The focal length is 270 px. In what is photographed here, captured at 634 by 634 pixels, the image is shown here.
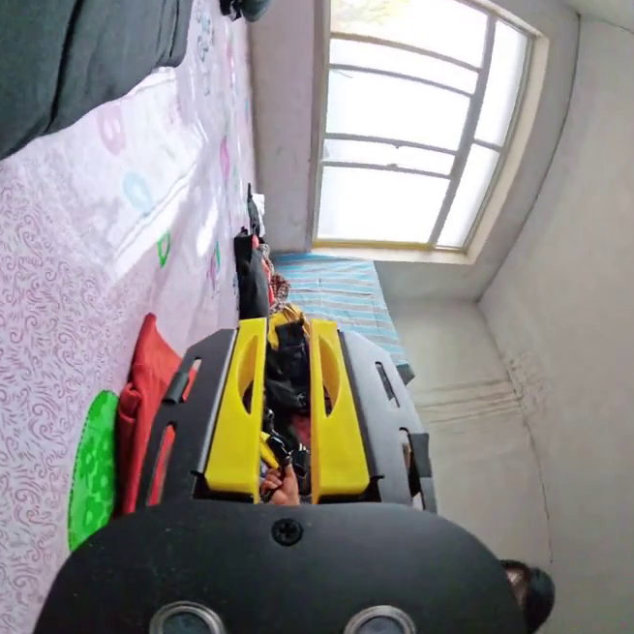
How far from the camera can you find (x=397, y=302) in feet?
12.284

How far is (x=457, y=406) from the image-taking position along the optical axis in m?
2.853

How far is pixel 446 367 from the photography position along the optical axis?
10.405 ft

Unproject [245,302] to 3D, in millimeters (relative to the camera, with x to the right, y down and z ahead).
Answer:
(-301, -63, 1117)

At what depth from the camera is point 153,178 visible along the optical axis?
0.897ft

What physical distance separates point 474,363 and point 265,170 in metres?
3.318

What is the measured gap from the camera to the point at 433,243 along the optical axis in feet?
11.077

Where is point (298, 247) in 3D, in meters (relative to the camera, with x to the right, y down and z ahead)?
(-0.194, -0.777, 2.972)

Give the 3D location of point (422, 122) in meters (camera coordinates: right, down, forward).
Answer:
(1.106, -1.905, 2.226)

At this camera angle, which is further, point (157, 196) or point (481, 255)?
point (481, 255)

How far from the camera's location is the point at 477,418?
9.073 ft

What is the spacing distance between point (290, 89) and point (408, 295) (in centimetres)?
289.0

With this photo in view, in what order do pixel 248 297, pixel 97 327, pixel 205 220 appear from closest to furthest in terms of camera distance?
pixel 97 327
pixel 205 220
pixel 248 297

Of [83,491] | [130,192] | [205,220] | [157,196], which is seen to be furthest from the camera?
[205,220]

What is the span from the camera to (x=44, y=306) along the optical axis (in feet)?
0.362

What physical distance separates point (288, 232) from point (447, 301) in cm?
257.8

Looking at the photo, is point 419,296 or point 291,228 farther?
point 419,296

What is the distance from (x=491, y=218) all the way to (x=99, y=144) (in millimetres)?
3761

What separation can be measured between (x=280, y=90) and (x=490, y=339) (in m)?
3.918

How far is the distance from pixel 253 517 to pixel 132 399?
209mm

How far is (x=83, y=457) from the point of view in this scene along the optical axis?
0.423 ft

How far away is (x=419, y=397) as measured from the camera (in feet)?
9.411

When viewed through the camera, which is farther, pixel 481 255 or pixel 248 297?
pixel 481 255
